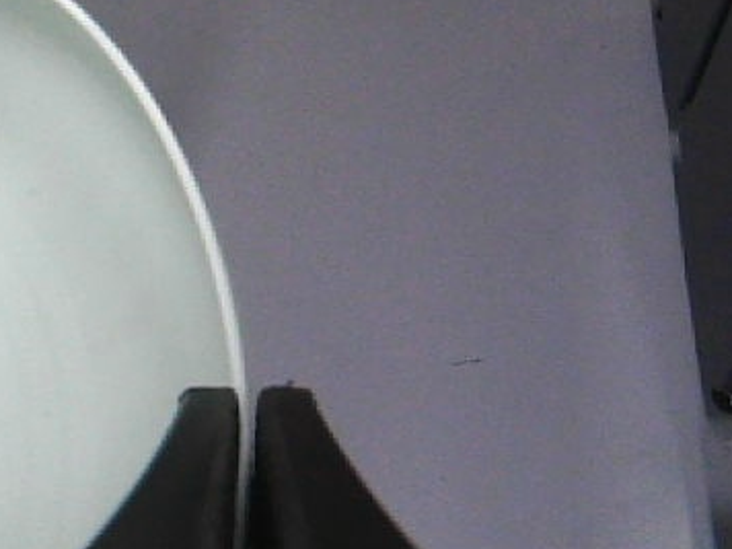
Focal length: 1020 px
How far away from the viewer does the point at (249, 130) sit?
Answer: 1.59 m.
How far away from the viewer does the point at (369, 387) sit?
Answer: 1.29 m.
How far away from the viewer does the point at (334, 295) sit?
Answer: 1.38 m.
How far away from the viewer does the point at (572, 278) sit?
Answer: 1.44 m.
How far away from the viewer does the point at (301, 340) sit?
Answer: 1.33 m.
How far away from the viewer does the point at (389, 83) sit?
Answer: 1.69 m.
